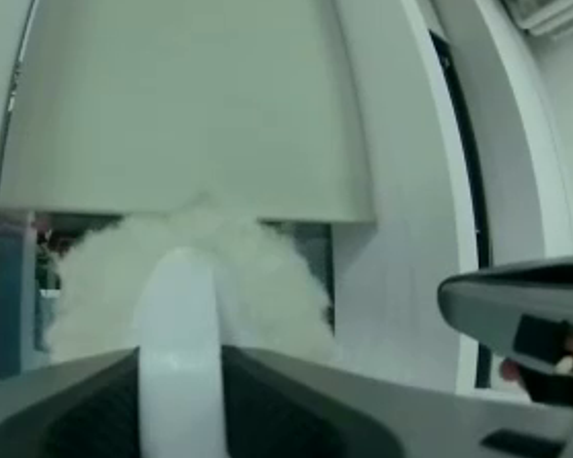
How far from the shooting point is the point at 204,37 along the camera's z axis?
0.55 m

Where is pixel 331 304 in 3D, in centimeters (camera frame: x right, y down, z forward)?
(13.2, 21.5, 90.7)

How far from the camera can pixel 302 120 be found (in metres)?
0.67

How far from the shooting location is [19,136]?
1.099 ft

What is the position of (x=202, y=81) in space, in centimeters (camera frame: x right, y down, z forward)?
(-14.9, -28.2, 53.1)

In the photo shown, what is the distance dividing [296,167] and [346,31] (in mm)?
502

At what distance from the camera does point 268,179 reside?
59.2 cm

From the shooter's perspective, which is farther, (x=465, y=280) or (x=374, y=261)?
(x=374, y=261)

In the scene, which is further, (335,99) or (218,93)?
(335,99)

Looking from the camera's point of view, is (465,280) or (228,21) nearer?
(465,280)

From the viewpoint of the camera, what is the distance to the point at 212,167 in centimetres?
52.5

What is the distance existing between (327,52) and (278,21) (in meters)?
0.16

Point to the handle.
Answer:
[189, 452]

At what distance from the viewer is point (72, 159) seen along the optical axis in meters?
0.38

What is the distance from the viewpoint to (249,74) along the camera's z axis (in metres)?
0.60

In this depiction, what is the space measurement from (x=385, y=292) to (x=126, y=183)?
63.3cm

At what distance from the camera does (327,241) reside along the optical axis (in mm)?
937

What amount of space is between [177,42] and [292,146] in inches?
12.44
